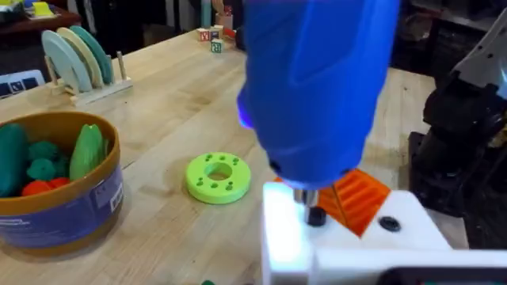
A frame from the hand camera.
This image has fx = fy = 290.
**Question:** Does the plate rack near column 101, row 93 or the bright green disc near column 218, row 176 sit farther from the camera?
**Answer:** The plate rack

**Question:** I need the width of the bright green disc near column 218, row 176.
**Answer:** 84 millimetres

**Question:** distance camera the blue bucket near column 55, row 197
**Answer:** 238 millimetres

